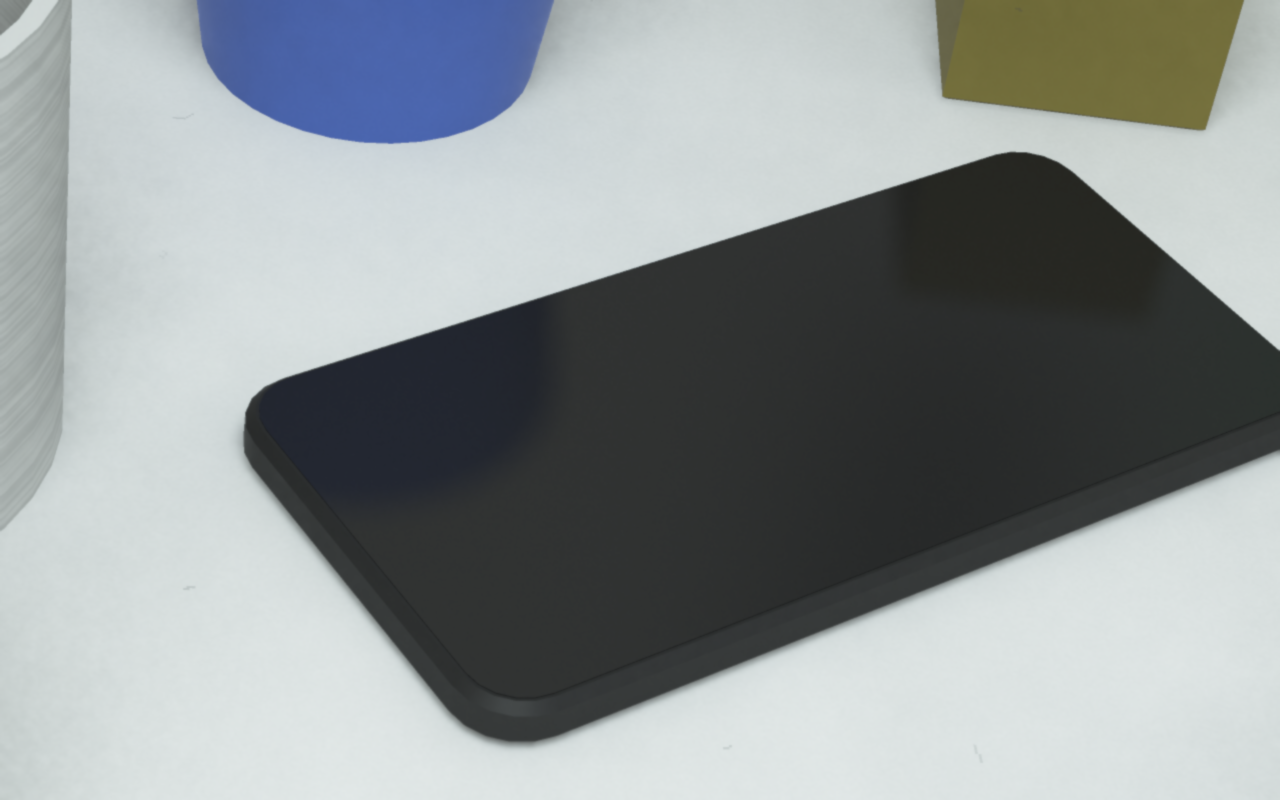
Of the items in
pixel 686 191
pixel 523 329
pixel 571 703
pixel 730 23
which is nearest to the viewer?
pixel 571 703

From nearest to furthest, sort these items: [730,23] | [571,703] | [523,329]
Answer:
[571,703]
[523,329]
[730,23]

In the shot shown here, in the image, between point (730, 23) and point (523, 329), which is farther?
point (730, 23)

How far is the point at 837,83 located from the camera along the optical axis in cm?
58.2

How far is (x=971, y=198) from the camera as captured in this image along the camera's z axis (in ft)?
1.791

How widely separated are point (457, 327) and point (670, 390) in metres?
0.035

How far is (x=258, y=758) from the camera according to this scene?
0.439 m

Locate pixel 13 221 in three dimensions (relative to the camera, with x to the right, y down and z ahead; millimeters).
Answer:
(-84, -24, 433)

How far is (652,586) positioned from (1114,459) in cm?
8.1

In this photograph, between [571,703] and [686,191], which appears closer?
[571,703]

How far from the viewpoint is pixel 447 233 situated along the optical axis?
0.533 meters

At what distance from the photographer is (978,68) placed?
57.7 cm

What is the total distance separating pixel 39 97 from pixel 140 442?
7.4 cm

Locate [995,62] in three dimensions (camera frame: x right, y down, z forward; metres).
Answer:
(0.063, -0.060, 0.576)

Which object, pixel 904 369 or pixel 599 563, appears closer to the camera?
pixel 599 563

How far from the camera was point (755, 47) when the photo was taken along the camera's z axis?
58.7cm

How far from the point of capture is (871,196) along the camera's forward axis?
54.2cm

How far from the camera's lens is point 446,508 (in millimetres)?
470

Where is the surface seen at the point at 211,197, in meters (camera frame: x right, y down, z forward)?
(-0.070, -0.033, 0.532)

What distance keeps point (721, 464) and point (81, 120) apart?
0.133 metres

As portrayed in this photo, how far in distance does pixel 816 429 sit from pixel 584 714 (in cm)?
7.0

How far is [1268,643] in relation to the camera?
483 millimetres

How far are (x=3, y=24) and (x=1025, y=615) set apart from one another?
17.3 cm
